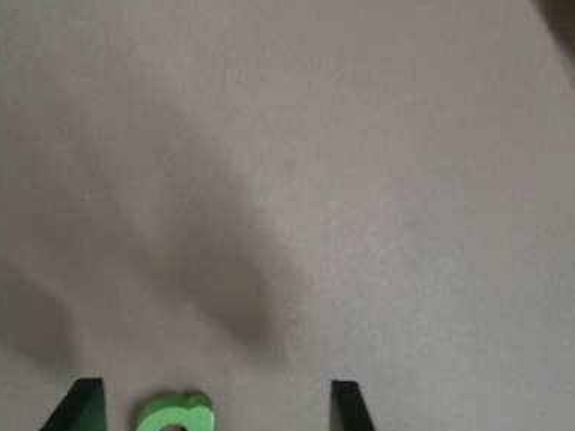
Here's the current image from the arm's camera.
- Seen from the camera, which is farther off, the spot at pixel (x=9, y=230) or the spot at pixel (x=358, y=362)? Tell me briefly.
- Farther: the spot at pixel (x=358, y=362)
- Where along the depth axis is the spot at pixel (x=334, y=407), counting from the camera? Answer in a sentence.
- I'd say 5.8 inches.
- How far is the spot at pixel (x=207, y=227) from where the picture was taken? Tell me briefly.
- Somewhere near 6.7 inches.
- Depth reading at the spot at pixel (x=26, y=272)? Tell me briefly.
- 6.4 inches from the camera.
